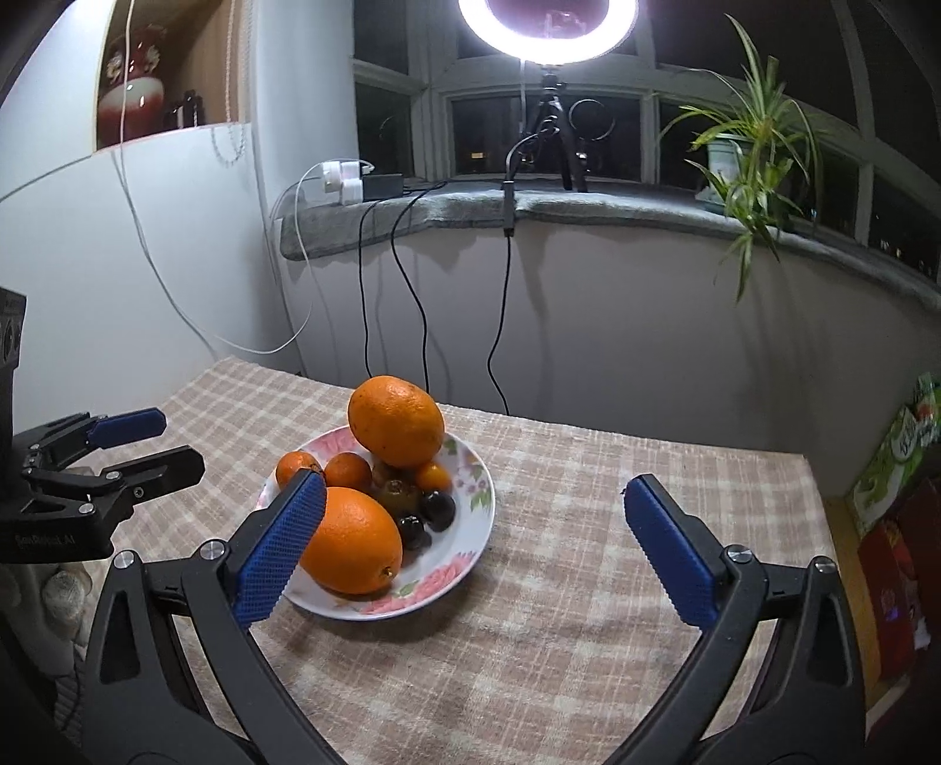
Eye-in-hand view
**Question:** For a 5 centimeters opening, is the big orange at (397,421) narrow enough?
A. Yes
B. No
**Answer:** B

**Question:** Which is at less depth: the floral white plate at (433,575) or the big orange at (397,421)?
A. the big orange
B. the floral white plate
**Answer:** B

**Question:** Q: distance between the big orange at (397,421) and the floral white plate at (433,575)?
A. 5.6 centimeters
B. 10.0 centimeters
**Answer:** B

